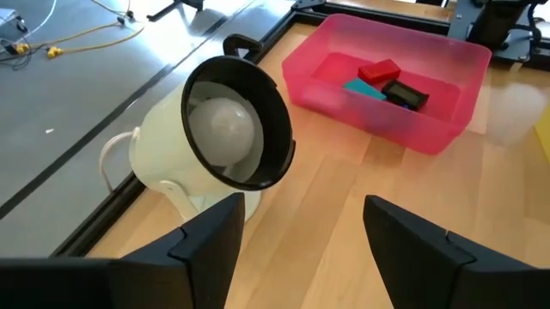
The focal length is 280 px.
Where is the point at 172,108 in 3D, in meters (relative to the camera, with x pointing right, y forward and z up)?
(-0.076, 0.200, 0.035)

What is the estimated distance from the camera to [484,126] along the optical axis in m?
0.400

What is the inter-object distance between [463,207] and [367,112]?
0.162m

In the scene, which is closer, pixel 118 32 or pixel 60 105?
pixel 60 105

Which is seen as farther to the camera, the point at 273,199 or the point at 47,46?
the point at 47,46

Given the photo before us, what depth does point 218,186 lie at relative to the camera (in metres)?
0.207

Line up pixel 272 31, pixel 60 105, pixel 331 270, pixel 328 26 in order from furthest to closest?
1. pixel 60 105
2. pixel 272 31
3. pixel 328 26
4. pixel 331 270

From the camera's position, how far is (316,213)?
1.087 ft

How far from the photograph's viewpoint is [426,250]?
6.7 cm

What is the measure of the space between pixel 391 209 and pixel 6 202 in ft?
6.293

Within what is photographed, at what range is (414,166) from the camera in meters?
0.364

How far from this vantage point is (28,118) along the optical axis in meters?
1.772

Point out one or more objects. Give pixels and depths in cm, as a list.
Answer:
- red block (379,70): 46.1 cm

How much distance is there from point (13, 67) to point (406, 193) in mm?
2945

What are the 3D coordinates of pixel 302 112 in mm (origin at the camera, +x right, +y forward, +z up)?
(40, 436, 70)

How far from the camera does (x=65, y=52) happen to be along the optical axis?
7.340 ft

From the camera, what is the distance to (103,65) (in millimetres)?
2085

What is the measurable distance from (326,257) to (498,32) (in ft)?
1.549
